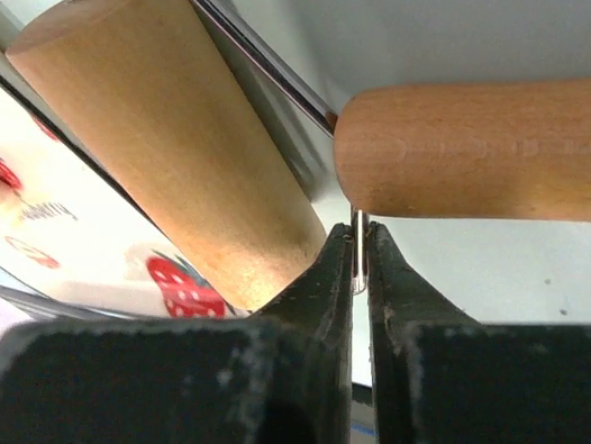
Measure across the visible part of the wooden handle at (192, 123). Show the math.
Actual size ≈ 3.8 cm
Edge pixels: (123, 185), (237, 84)
Apparent size = √((237 − 123)² + (185 − 84)²) = 152 px
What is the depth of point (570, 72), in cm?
9.5
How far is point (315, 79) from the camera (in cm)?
12.5
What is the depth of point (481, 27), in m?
0.096
